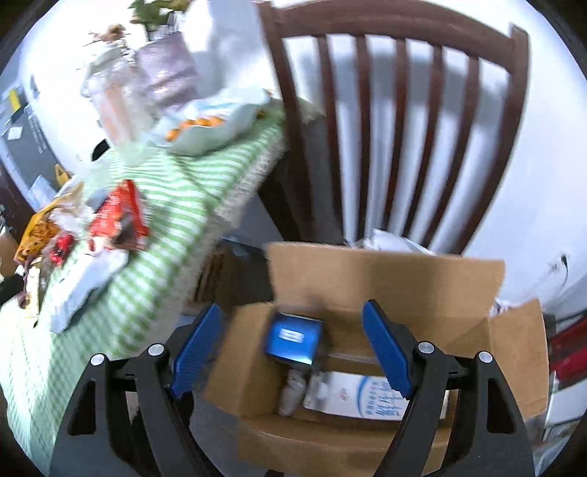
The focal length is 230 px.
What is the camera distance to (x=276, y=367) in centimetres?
29.8

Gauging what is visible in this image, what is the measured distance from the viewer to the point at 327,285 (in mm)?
250

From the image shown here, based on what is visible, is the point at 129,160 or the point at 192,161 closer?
the point at 192,161

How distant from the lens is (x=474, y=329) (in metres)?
0.220

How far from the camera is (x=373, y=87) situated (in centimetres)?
25.7

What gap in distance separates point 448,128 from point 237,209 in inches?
13.17

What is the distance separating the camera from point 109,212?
222mm

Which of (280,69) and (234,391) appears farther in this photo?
(280,69)

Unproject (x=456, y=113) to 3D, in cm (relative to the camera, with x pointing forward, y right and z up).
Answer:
(23.1, 24.8, 19.6)

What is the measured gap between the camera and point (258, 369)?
242 mm

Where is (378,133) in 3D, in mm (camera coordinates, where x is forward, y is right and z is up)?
(308, 135, 172)

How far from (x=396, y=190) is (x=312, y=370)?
321mm

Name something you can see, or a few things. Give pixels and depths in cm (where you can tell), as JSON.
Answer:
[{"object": "dark wooden chair", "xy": [399, 121], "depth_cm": 26.8}, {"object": "small blue carton", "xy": [293, 339], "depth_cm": 26.1}, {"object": "grey blurred bag", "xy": [165, 73], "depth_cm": 29.7}, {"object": "open cardboard box", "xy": [367, 432]}]

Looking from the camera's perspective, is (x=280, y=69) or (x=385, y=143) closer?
(x=280, y=69)

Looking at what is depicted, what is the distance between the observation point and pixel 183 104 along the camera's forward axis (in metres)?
0.372

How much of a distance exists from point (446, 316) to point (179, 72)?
612 mm

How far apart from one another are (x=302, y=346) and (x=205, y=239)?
0.556 feet

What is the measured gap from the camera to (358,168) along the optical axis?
1.187ft
